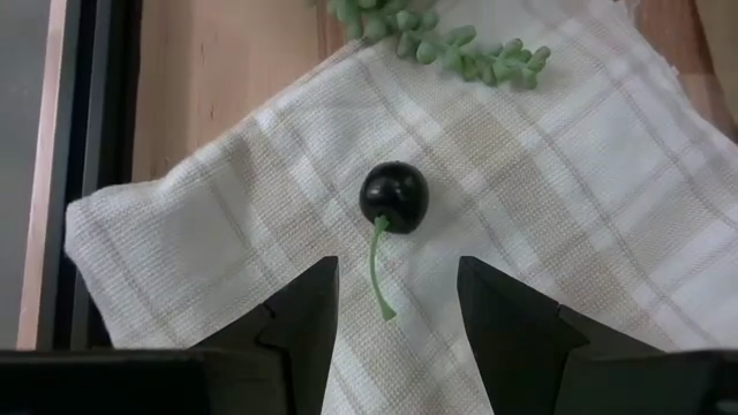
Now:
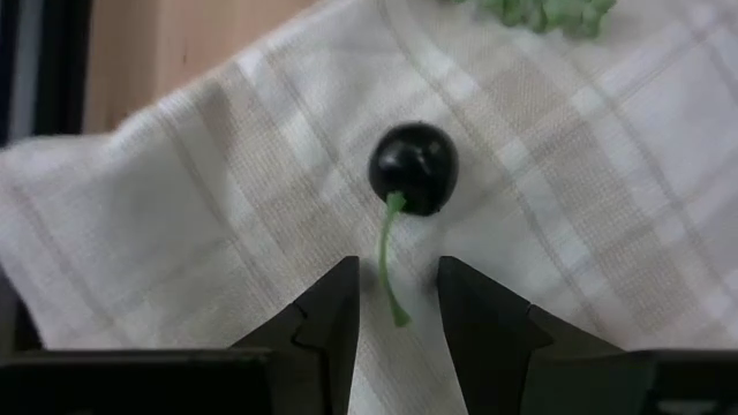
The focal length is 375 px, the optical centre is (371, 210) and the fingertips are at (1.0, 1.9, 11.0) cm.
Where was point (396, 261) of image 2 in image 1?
[384, 270]
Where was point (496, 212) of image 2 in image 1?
[462, 229]
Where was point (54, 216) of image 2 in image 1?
[125, 244]
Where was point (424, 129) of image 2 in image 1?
[401, 167]
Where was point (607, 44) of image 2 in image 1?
[544, 92]
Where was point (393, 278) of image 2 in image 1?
[381, 284]
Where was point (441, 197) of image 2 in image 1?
[416, 219]
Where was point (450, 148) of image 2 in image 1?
[420, 181]
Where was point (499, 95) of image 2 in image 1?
[461, 136]
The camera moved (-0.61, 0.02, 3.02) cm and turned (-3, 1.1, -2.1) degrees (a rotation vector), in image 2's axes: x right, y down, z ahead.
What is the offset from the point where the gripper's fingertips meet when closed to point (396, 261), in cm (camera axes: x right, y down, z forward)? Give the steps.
In image 1: (384, 270)
Lens distortion: small
With the camera's turn undone = (384, 270) rotated by (3, -1.1, 2.1) degrees = (375, 250)
Parallax in x = 375 - 396 = -21 px
Pixels from centre = 375 - 371 = 4 px
Depth = (focal length * move right - pixels from centre * move ahead) / parallax = (375 * (-0.61) - 4 * 3.02) / (-21) = (-228.75 - 12.08) / (-21) = -240.83 / (-21) = 11.5 cm
Right of the camera = (x - centre x) * depth / focal length = (396 - 371) * 11.5 / 375 = 0.8 cm
Down from the camera = (y - centre y) * depth / focal length = (261 - 210) * 11.5 / 375 = 1.6 cm
Offset = (right, down, depth) - fingertips = (0.8, 1.6, 11.5) - (1.0, 1.9, 11.0) = (-0.2, -0.3, 0.5) cm
Between the fingers? maybe
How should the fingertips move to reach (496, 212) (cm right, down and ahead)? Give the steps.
In image 1: (462, 229)
Lens distortion: small
With the camera's turn undone = (462, 229) rotated by (3, -1.1, 2.1) degrees = (454, 212)
Parallax in x = 454 - 496 = -42 px
Pixels from centre = 454 - 371 = 83 px
Depth = (focal length * move right - pixels from centre * move ahead) / parallax = (375 * (-0.61) - 83 * 3.02) / (-42) = (-228.75 - 250.66) / (-42) = -479.41 / (-42) = 11.4 cm
Right of the camera = (x - centre x) * depth / focal length = (496 - 371) * 11.4 / 375 = 3.8 cm
Down from the camera = (y - centre y) * depth / focal length = (212 - 210) * 11.4 / 375 = 0.1 cm
Offset = (right, down, depth) - fingertips = (3.8, 0.1, 11.4) - (1.0, 1.9, 11.0) = (2.8, -1.8, 0.4) cm
Between the fingers? maybe
